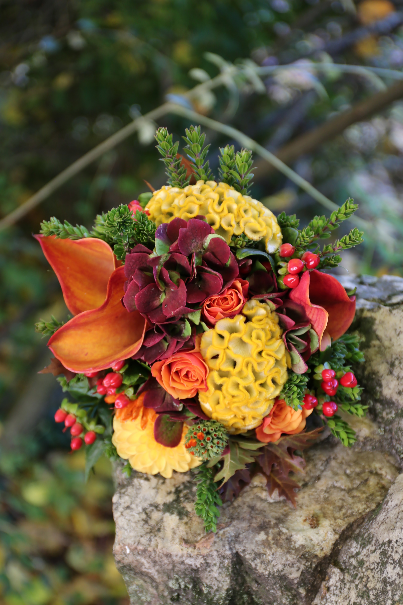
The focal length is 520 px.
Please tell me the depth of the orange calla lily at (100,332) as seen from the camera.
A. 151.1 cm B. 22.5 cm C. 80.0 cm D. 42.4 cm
D. 42.4 cm
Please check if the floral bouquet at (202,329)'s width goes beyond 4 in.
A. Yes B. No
A. Yes
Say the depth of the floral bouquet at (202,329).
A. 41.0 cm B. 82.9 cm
A. 41.0 cm
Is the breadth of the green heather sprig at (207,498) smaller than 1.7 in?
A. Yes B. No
A. Yes
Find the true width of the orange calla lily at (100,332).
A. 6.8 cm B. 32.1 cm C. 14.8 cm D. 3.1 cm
A. 6.8 cm
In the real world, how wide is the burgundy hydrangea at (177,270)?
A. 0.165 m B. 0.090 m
B. 0.090 m
